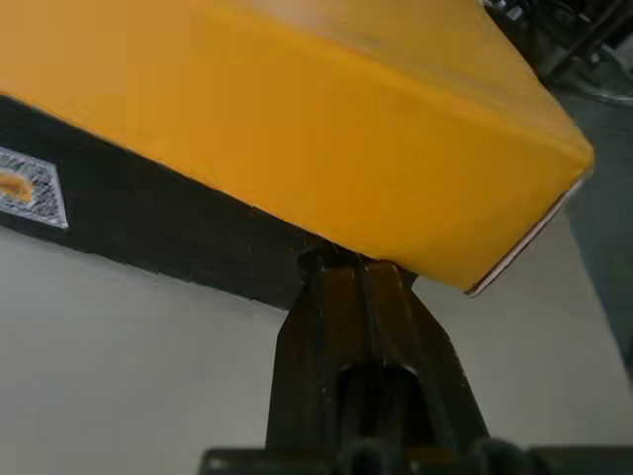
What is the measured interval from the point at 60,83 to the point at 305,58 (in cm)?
4.6

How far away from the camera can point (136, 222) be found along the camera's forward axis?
107 mm

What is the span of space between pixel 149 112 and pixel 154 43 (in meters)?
0.012

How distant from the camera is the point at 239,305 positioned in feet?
0.426

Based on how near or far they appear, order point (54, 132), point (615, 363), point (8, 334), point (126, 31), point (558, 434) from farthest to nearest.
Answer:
point (615, 363)
point (558, 434)
point (8, 334)
point (54, 132)
point (126, 31)

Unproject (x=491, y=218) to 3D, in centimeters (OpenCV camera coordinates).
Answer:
(3.3, -0.4, 7.3)

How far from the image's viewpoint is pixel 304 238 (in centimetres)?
9.0

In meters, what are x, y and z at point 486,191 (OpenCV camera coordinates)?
(0.030, -0.008, 0.069)

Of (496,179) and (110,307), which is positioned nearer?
(496,179)

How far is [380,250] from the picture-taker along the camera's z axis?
0.258ft

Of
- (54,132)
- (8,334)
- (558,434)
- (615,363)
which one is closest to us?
(54,132)

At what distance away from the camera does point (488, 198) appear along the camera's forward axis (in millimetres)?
70

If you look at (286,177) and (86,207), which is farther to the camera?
(86,207)

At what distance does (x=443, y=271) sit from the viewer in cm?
8.3

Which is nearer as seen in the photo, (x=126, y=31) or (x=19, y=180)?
(x=126, y=31)

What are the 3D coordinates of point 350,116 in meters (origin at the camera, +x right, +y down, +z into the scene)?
(0.006, -0.020, 0.065)

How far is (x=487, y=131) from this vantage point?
0.209ft

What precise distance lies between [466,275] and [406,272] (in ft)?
0.043

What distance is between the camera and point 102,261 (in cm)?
12.8

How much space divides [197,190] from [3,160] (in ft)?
0.173

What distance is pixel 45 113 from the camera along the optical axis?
0.077 m

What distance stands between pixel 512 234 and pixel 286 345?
4.8 centimetres
